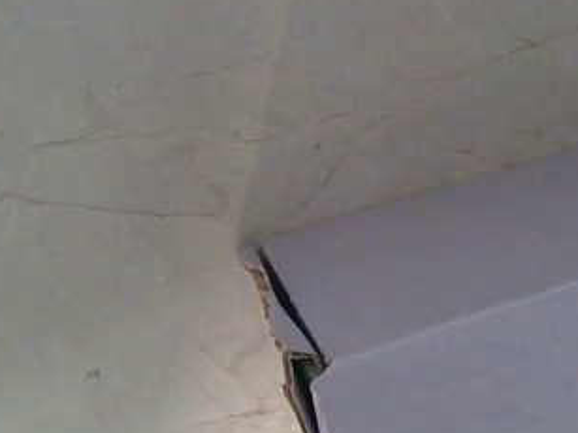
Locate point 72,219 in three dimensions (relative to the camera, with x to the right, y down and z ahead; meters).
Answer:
(-0.064, 0.001, 0.225)

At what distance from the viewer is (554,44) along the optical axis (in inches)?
9.21

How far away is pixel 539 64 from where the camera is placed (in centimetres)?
23.5

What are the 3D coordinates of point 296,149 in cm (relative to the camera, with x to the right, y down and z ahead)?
(0.3, -2.0, 23.0)

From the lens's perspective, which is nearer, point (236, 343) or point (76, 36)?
point (76, 36)

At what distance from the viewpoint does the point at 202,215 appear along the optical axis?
230 mm

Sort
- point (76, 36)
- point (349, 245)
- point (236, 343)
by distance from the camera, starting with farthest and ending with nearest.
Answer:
1. point (236, 343)
2. point (76, 36)
3. point (349, 245)

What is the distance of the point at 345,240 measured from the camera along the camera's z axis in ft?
0.651

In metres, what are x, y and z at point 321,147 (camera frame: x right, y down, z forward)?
(0.010, -0.021, 0.231)

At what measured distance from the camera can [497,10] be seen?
0.754ft

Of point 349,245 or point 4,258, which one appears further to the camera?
point 4,258

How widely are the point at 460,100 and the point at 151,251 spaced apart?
0.107 metres

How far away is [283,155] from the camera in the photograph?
9.04 inches

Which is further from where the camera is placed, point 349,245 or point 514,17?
point 514,17

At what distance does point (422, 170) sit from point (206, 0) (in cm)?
8.3

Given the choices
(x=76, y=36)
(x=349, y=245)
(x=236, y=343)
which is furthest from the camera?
(x=236, y=343)

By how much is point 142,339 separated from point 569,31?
0.168 m

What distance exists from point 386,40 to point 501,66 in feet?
0.127

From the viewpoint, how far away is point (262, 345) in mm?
239

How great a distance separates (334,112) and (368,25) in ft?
0.092

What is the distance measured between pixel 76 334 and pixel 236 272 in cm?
5.2

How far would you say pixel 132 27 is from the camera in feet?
0.715

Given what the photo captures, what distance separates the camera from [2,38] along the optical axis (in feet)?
0.704
